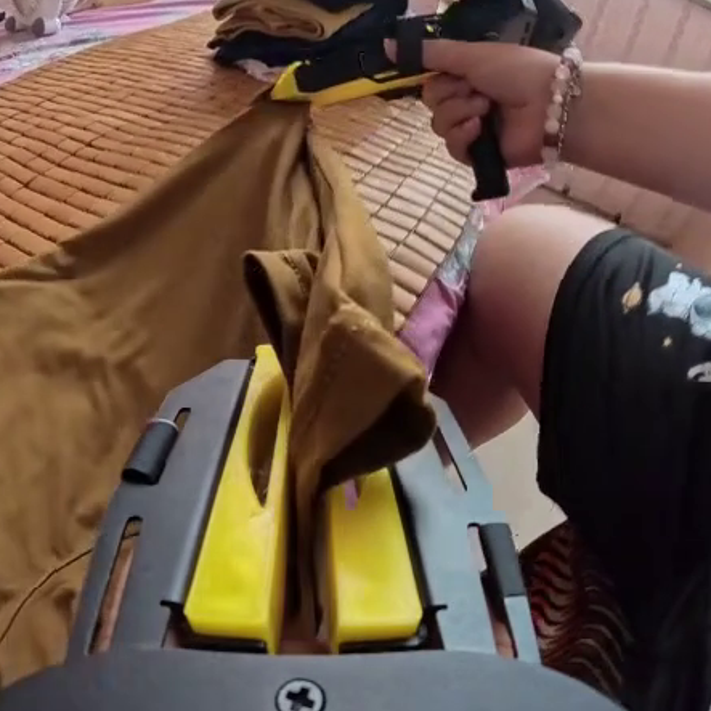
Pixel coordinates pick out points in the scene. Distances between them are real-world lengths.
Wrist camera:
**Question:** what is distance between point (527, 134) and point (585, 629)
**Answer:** 32.9 cm

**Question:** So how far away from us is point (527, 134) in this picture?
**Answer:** 25.7 cm

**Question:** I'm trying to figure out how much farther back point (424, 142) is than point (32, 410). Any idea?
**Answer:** 30.0 cm

